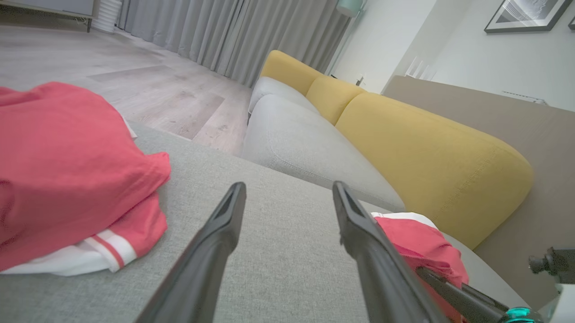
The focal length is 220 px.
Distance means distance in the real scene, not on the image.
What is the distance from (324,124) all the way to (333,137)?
0.800ft

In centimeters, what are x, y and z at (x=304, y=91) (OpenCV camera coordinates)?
(20.0, -98.4, 268.3)

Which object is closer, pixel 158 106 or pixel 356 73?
pixel 158 106

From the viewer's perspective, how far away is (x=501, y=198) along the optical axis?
697mm

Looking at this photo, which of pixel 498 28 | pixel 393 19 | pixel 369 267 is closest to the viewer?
pixel 369 267

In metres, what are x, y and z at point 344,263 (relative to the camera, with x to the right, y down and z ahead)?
(0.069, 0.112, 0.269)

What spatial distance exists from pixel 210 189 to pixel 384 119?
1115 mm

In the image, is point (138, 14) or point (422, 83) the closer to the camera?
point (422, 83)

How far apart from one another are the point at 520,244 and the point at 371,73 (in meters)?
1.808

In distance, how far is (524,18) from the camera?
1.174 metres

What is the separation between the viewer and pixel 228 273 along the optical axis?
19.2 cm

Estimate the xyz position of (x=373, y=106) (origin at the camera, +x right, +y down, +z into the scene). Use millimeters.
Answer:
(510, -395, 1315)

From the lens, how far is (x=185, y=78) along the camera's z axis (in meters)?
2.177

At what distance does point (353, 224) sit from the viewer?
0.260 feet

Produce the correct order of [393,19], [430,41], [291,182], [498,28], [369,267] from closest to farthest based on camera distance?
[369,267], [291,182], [498,28], [430,41], [393,19]

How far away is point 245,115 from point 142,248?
76.44 inches

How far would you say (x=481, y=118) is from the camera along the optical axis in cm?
100.7

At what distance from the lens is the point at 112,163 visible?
16.7 cm

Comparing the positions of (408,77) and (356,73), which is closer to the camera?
(408,77)

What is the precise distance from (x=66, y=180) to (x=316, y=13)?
3.782 m

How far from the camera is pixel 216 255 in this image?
0.071m

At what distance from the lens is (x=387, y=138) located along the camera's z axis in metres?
1.080

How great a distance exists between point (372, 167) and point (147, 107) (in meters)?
1.263
